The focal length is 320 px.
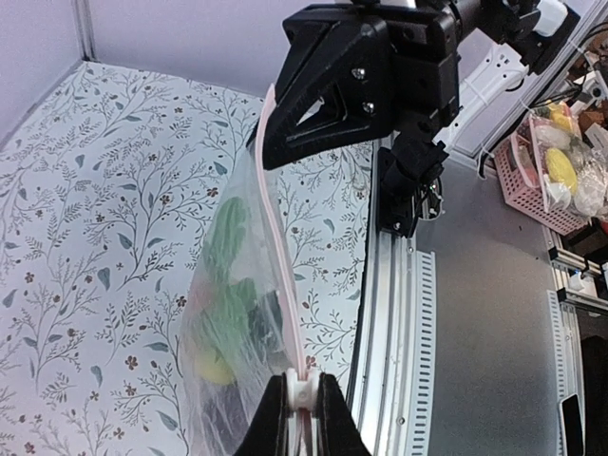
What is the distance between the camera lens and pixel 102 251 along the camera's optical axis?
15.67 inches

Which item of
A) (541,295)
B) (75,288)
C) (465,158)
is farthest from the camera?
(465,158)

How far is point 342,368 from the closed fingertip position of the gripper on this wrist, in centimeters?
34.2

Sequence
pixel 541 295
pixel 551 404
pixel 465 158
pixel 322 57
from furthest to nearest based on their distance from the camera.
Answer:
1. pixel 465 158
2. pixel 541 295
3. pixel 551 404
4. pixel 322 57

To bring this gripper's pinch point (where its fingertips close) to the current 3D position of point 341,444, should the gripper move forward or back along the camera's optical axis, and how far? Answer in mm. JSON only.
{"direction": "back", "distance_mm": 36}

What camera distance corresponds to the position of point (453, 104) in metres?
0.150

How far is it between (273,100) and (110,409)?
38.9 cm

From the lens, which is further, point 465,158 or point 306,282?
point 465,158

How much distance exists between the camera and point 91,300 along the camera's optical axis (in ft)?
1.183

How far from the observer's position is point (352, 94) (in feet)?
0.506

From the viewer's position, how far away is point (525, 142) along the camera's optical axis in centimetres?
61.8

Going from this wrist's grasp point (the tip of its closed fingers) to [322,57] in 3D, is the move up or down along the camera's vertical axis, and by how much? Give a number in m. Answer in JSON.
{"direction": "up", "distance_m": 0.128}

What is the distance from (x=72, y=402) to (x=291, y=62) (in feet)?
1.414

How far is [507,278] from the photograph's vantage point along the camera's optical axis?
555mm

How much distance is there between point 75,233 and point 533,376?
0.820m

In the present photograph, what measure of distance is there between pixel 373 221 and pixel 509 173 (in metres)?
0.409

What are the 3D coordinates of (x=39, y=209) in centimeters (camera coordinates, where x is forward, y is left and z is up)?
(39.7, 41.4, 2.3)

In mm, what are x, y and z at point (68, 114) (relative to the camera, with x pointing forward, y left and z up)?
(502, 459, 216)

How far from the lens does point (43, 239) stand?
377 millimetres

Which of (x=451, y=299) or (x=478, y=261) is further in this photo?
(x=478, y=261)

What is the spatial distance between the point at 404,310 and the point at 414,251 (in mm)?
112

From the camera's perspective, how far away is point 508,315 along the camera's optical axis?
50.9cm

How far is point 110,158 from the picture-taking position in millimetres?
477

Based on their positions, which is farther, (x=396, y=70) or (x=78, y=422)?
(x=78, y=422)

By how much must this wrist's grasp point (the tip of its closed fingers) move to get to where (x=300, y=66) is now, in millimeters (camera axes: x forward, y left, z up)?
(47, 0, 126)

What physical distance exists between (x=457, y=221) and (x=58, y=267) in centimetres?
69.4

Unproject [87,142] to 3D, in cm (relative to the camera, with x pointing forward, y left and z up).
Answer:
(48.1, 38.1, 14.7)
